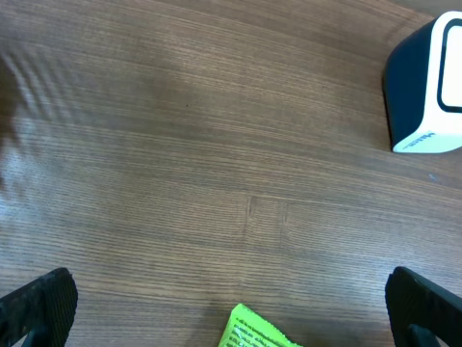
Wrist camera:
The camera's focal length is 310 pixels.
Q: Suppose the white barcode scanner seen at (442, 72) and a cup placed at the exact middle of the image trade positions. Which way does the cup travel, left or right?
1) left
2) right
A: 2) right
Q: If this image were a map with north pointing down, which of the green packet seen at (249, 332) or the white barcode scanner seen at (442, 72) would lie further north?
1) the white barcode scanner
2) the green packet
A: 2) the green packet
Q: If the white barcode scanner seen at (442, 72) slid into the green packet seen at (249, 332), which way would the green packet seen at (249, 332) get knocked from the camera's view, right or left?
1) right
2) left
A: 2) left
